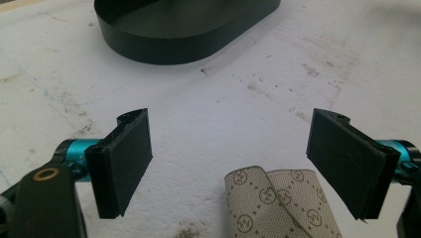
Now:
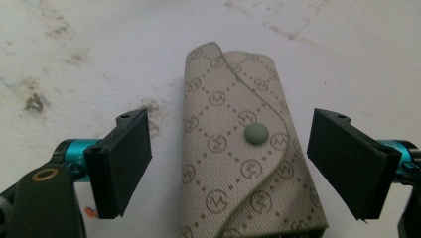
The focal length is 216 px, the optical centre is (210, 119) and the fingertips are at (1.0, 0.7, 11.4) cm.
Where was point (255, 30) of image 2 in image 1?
[283, 118]
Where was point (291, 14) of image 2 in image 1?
[314, 96]
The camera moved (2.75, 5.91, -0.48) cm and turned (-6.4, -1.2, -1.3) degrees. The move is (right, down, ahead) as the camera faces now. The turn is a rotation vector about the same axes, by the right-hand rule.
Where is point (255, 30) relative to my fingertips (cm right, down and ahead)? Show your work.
In image 1: (283, 118)
Lens distortion: small
Corrected for the turn = (283, 118) rotated by (6.4, 1.2, 1.3) degrees = (289, 95)
Disparity in y = 95 - 30 = 65 px
Pixels from centre = 95 - 119 = -24 px
Depth = (focal length * move down - pixels from centre * move ahead) / disparity = (216 * 5.91 - (-24) * (-0.48)) / 65 = (1276.56 - 11.52) / 65 = 1265.04 / 65 = 19.5 cm
Right of the camera = (x - centre x) * depth / focal length = (255 - 210) * 19.5 / 216 = 4.1 cm
Down from the camera = (y - centre y) * depth / focal length = (30 - 119) * 19.5 / 216 = -8.0 cm
From the fingertips = (right, down, depth) - fingertips = (4.1, -8.0, 19.5) - (1.0, 0.7, 11.4) = (3.1, -8.7, 8.1) cm
Between the fingers? no
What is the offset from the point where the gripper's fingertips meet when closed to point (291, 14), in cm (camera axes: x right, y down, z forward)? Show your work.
In image 1: (314, 96)
Lens distortion: small
Corrected for the turn = (314, 96) rotated by (6.4, 1.2, 1.3) degrees = (322, 73)
Disparity in y = 73 - 14 = 59 px
Pixels from centre = 73 - 119 = -46 px
Depth = (focal length * move down - pixels from centre * move ahead) / disparity = (216 * 5.91 - (-46) * (-0.48)) / 59 = (1276.56 - 22.08) / 59 = 1254.48 / 59 = 21.3 cm
Right of the camera = (x - centre x) * depth / focal length = (291 - 210) * 21.3 / 216 = 8.0 cm
Down from the camera = (y - centre y) * depth / focal length = (14 - 119) * 21.3 / 216 = -10.4 cm
From the fingertips = (right, down, depth) - fingertips = (8.0, -10.4, 21.3) - (1.0, 0.7, 11.4) = (7.0, -11.1, 9.9) cm
Between the fingers? no
